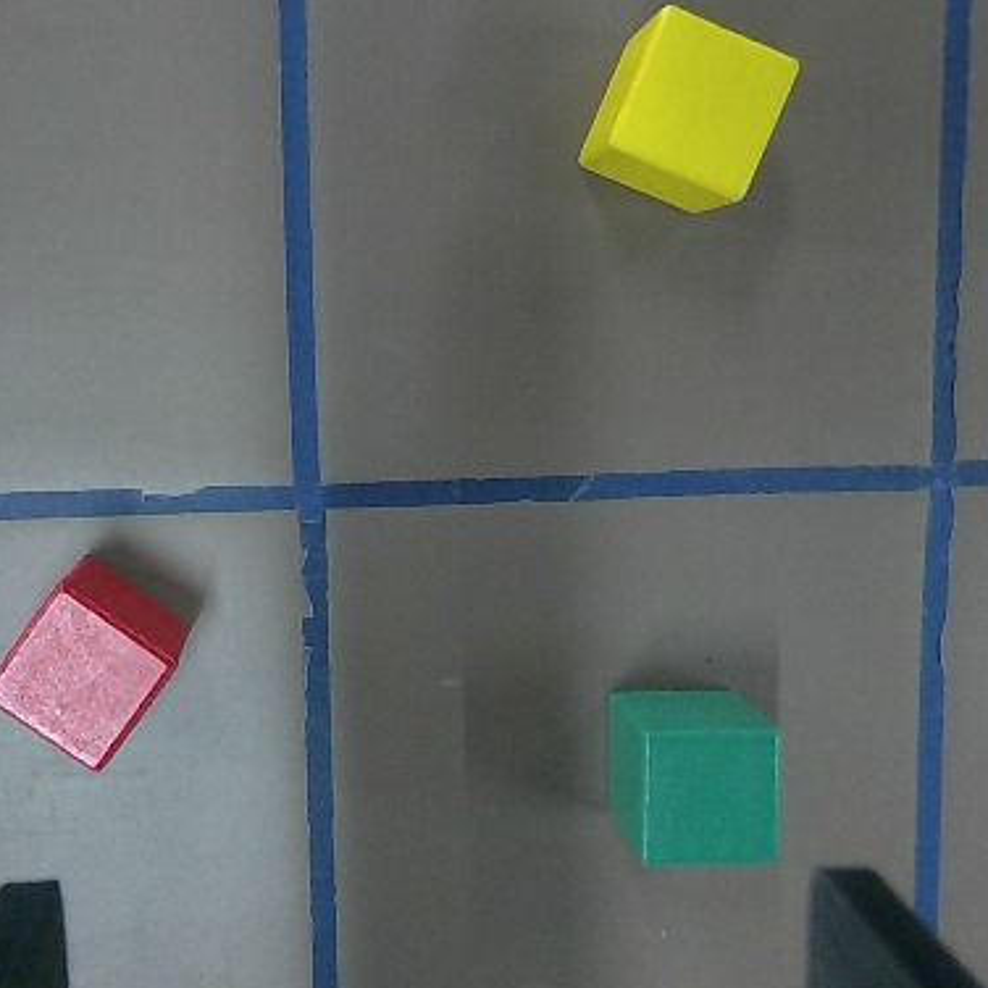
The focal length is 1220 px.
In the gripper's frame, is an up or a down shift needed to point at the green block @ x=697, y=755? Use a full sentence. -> In the gripper's own frame, pointing straight at the green block @ x=697, y=755 requires the gripper to move down.
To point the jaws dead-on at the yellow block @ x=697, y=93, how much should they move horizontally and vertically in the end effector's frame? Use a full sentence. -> In its own frame, the gripper should go toward the yellow block @ x=697, y=93 by 105 mm to the right and 151 mm up.
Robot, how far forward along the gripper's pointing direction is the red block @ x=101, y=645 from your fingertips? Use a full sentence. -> In the pointing direction, the distance still to close between the jaws and the red block @ x=101, y=645 is 247 mm.
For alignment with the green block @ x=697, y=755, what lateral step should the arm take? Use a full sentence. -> Measured sideways from the fingers, the position of the green block @ x=697, y=755 is 112 mm to the right.
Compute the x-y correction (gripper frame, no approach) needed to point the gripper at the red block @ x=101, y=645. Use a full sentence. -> The sideways and vertical offset from the gripper's axis to the red block @ x=101, y=645 is 92 mm to the left and 32 mm down.
